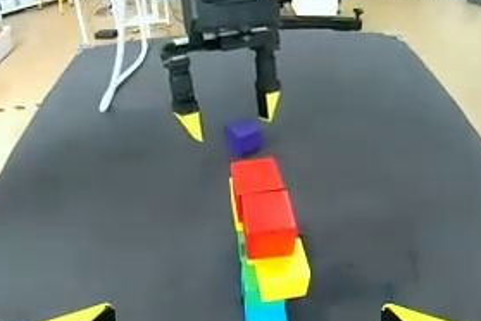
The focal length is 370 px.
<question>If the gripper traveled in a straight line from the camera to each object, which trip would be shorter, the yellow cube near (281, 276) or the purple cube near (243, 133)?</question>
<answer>the yellow cube</answer>
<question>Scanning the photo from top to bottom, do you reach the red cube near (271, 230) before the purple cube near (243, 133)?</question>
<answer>no</answer>
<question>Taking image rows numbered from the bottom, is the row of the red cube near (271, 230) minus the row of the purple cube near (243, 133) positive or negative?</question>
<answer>negative</answer>
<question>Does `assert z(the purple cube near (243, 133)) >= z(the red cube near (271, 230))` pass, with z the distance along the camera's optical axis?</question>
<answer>yes</answer>
